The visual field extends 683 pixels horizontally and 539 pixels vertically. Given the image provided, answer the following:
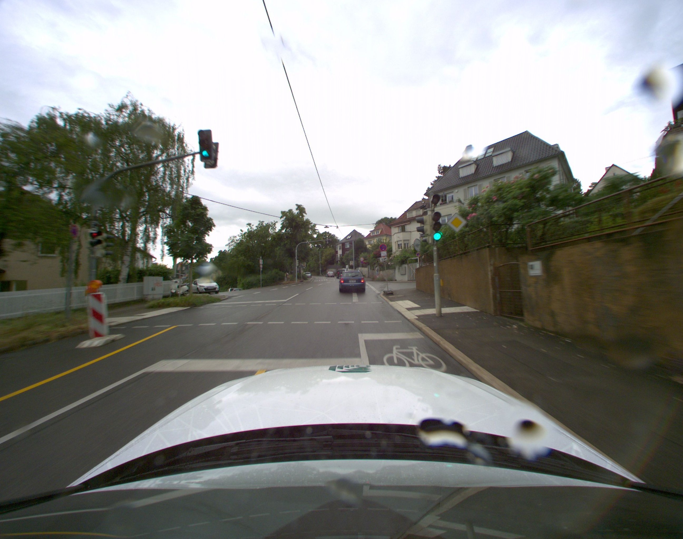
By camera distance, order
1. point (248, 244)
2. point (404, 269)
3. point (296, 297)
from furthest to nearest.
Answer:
point (248, 244), point (404, 269), point (296, 297)

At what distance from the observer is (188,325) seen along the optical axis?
7551 mm

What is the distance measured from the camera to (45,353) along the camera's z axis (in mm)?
5255

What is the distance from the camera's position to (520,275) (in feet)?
19.9

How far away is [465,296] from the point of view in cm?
893

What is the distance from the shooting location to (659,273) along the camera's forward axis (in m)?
3.35

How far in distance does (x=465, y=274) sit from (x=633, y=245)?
5263 millimetres

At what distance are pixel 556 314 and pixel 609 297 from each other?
1.13 m

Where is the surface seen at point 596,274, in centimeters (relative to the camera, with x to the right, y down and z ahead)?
(411, 11, 420)

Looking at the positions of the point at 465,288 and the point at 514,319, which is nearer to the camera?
the point at 514,319

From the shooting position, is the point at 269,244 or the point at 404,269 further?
the point at 269,244

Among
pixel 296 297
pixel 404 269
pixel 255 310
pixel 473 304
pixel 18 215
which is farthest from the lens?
pixel 404 269

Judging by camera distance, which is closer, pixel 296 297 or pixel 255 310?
pixel 255 310

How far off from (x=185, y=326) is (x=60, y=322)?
322 cm

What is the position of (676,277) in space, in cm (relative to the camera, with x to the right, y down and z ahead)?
(411, 11, 318)

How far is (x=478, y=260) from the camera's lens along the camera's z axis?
309 inches

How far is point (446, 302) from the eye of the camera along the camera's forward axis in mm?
9585

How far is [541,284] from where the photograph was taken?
5412mm

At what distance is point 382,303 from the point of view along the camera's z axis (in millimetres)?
11102

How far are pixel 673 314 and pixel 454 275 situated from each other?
653cm

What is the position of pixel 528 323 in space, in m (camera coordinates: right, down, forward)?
(4.16, 1.25, 5.85)

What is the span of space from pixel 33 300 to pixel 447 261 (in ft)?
52.9

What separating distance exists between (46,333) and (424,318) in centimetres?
963
